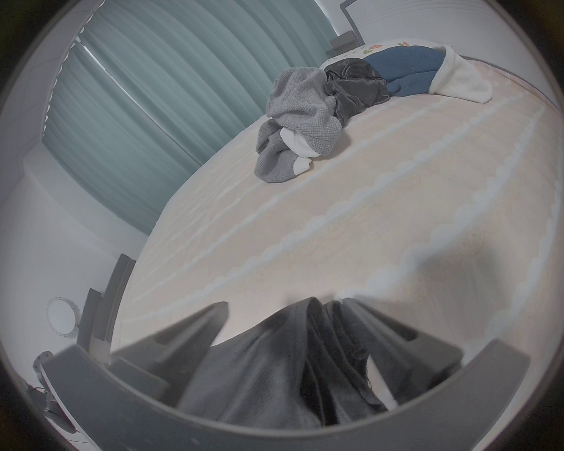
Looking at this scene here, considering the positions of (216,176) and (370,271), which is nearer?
(370,271)

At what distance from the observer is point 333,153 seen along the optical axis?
0.198 m

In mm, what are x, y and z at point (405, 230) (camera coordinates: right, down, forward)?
(94, 4, 97)

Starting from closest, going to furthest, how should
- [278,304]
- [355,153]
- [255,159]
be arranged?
[278,304], [355,153], [255,159]

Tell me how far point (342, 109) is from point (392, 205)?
0.211 meters

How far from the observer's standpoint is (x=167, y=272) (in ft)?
1.010

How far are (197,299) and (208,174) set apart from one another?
23.85 inches

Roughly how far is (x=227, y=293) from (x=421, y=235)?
0.197m

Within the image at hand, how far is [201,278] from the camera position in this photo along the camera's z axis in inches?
8.28

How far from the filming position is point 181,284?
0.784 feet

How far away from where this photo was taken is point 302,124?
0.584 feet

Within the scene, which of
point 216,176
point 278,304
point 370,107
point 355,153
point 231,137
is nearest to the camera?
point 278,304

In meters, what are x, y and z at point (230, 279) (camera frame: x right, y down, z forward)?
(-0.062, 0.065, 0.174)

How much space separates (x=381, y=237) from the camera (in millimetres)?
106

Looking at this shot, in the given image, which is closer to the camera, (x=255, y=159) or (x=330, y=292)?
(x=330, y=292)

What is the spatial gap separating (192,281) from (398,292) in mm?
272

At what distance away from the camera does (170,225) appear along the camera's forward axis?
538 millimetres

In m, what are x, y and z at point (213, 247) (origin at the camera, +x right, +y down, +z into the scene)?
(-0.112, 0.035, 0.237)

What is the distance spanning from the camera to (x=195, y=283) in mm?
214

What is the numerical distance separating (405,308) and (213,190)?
466 mm

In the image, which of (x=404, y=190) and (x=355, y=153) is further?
(x=355, y=153)

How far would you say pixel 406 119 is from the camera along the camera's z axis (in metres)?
0.153

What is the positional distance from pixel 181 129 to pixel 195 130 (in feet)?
0.453
